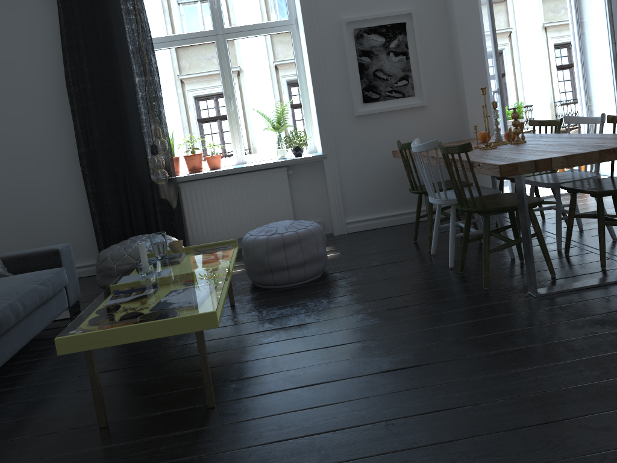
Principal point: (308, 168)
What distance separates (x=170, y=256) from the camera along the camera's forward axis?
9131 mm

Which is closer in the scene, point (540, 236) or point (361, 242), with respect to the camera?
point (540, 236)

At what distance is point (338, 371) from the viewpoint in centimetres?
223

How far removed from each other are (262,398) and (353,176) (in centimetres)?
304

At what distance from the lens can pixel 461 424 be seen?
5.68ft

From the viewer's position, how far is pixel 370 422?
1821mm

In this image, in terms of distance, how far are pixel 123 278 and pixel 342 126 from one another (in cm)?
599

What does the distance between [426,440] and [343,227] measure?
3.30 metres

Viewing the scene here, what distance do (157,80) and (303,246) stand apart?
7.01 feet

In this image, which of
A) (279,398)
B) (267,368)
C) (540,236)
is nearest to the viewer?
(279,398)

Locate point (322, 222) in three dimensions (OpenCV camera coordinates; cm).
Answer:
(13, 51, 505)

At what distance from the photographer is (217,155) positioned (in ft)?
16.5

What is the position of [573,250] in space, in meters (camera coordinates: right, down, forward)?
(1.70, 0.53, 3.41)

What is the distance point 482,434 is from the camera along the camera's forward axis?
1.67 meters

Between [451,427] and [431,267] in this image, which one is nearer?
[451,427]

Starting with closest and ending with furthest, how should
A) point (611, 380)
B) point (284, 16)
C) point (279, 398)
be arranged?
point (611, 380) < point (279, 398) < point (284, 16)

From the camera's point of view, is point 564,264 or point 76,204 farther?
point 76,204

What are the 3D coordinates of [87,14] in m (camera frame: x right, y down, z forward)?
(-1.89, -1.31, 4.55)

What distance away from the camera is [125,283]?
9.13 meters

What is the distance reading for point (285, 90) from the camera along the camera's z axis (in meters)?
5.34

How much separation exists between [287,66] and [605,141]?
316 centimetres

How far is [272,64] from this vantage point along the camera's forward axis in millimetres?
5317

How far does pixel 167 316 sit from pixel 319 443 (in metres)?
7.80
